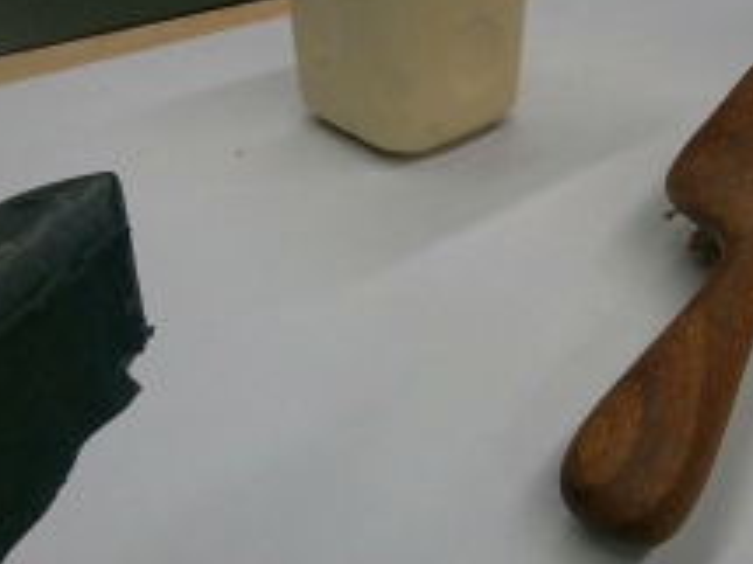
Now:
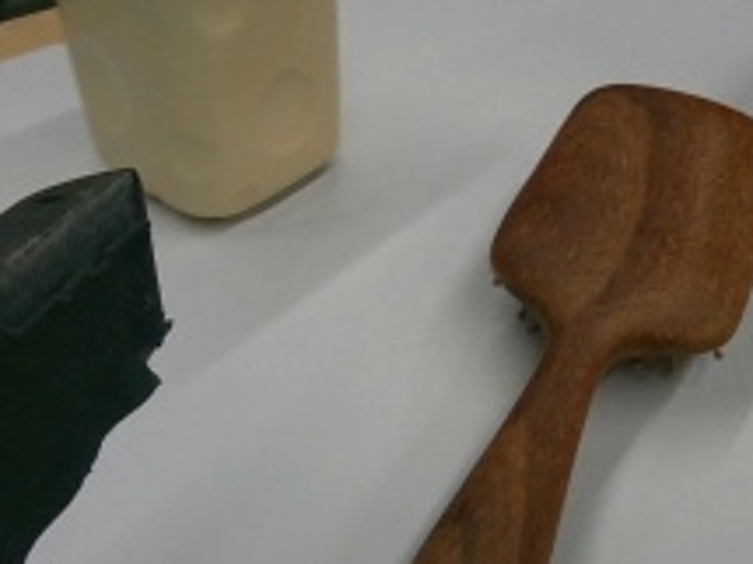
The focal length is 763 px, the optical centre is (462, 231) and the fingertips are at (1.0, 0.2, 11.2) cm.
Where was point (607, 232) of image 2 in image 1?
out of view
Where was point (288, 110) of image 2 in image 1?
[478, 55]
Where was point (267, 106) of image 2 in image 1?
[460, 49]
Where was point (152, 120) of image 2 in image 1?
[359, 51]
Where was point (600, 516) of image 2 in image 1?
out of view
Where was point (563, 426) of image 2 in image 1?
[740, 317]
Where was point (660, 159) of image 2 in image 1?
out of view
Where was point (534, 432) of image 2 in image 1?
[711, 318]
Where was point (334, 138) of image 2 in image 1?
[511, 98]
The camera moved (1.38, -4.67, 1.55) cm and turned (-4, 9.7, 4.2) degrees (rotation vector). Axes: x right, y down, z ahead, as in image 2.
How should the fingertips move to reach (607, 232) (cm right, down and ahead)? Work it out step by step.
In image 1: out of view, so can't triangulate
Estimated depth ≈ 24.2 cm
Right of the camera = (x - centre x) × depth / focal length = (607 - 462) × 24.2 / 763 = 4.6 cm
Down from the camera = (y - centre y) × depth / focal length = (232 - 231) × 24.2 / 763 = 0.0 cm
From the fingertips = (right, down, depth) - fingertips = (4.6, 0.0, 24.2) - (1.0, 0.2, 11.2) = (3.6, -0.2, 13.0) cm
Between the fingers? no
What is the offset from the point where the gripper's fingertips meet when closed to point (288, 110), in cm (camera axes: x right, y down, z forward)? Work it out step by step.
In image 1: (478, 55)
Lens distortion: small
Corrected for the turn = (478, 55) rotated by (4, -9.7, -4.2) degrees = (332, -1)
Shift in y = -1 - 110 = -111 px
Pixels from centre = -1 - 231 = -232 px
Depth = (focal length × move down - pixels from centre × move ahead) / shift = (763 × (-4.67) - (-232) × 1.55) / (-111) = (-3563.21 - (-359.6)) / (-111) = -3203.61 / (-111) = 28.9 cm
Right of the camera = (x - centre x) × depth / focal length = (288 - 462) × 28.9 / 763 = -6.6 cm
Down from the camera = (y - centre y) × depth / focal length = (110 - 231) × 28.9 / 763 = -4.6 cm
From the fingertips = (right, down, depth) - fingertips = (-6.6, -4.6, 28.9) - (1.0, 0.2, 11.2) = (-7.6, -4.8, 17.7) cm
Between the fingers? no
